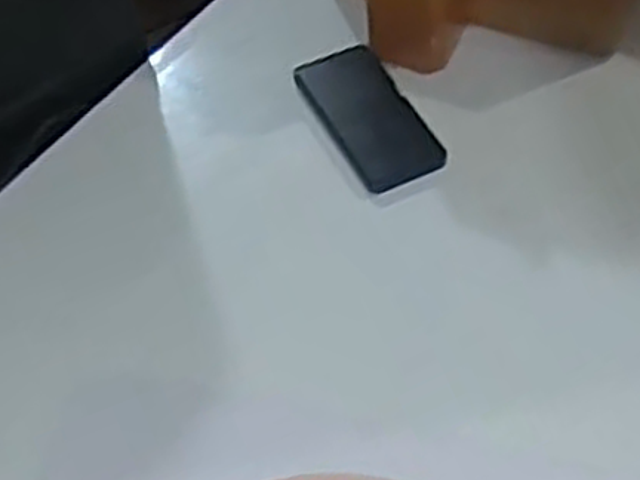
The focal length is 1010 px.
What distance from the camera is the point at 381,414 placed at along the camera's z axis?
2.584 ft

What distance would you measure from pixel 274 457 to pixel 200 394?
0.082 metres

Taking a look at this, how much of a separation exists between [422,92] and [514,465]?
349mm

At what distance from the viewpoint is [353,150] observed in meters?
0.896

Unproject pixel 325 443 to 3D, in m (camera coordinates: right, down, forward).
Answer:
(0.004, 0.158, 0.777)

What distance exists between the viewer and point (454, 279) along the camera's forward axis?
0.827m

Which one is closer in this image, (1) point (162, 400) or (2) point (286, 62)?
(1) point (162, 400)

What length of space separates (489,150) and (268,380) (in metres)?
0.274

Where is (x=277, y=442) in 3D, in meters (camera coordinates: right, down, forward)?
(-0.032, 0.156, 0.777)

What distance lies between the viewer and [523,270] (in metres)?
0.820

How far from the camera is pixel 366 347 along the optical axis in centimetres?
81.2

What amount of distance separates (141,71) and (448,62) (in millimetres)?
295

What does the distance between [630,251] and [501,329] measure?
0.126 metres

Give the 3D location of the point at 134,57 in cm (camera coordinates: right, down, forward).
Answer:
(-17.6, -17.3, 98.3)

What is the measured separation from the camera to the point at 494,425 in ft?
2.527

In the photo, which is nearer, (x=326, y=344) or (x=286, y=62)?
(x=326, y=344)

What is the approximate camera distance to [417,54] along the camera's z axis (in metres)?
0.938

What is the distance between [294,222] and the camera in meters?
0.872

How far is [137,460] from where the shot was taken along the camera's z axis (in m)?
0.780

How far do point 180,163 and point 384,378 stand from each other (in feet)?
0.910
